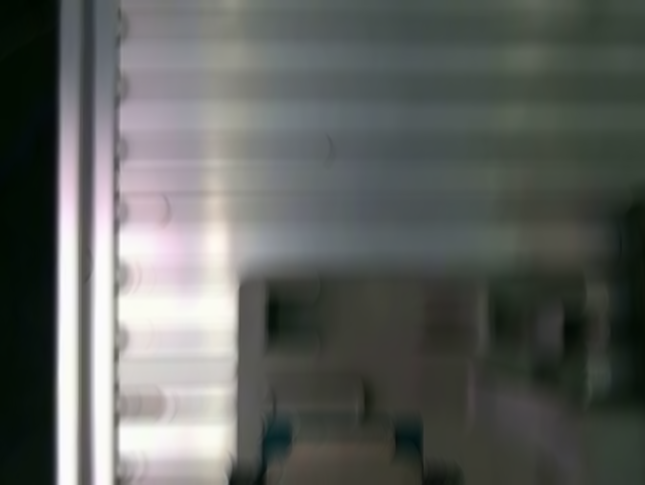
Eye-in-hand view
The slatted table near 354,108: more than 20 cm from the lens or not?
Yes.
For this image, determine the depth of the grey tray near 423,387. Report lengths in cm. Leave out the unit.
33.5
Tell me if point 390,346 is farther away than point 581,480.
Yes.
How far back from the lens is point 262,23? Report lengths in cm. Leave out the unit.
36.7
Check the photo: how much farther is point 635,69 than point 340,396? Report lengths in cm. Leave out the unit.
5.9
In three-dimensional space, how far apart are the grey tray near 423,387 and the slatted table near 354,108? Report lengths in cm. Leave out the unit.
18.2
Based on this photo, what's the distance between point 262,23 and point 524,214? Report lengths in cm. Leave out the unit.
21.0
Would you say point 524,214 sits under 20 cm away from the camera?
No.
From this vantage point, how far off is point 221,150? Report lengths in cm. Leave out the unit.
35.5
